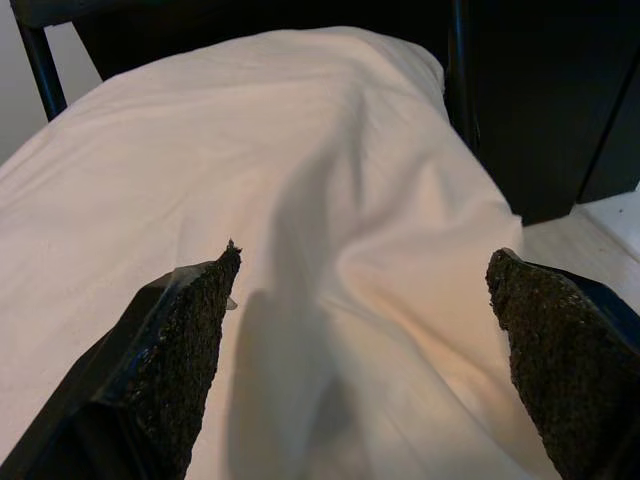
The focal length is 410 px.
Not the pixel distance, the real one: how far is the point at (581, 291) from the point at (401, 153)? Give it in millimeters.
145 millimeters.

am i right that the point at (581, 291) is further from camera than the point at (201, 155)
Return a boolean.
False

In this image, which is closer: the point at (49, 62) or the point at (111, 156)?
The point at (111, 156).

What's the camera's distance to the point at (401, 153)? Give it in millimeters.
210 millimeters.

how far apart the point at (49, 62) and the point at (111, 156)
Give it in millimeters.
275 millimeters.

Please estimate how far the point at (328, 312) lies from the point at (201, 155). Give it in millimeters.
104 millimeters.

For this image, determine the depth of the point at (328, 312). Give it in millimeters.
150 millimeters.

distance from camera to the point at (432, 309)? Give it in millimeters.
153 millimeters.

